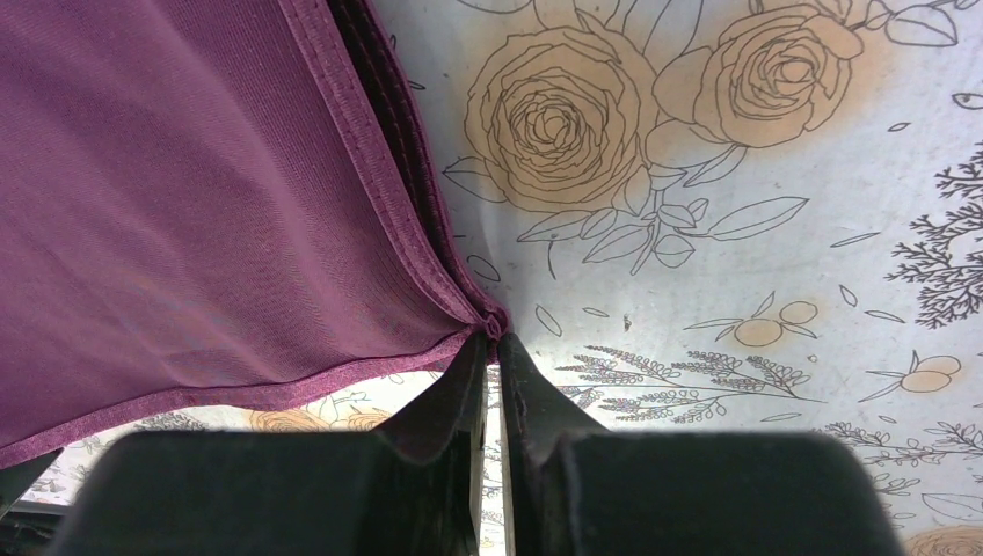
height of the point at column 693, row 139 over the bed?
0.0 inches.
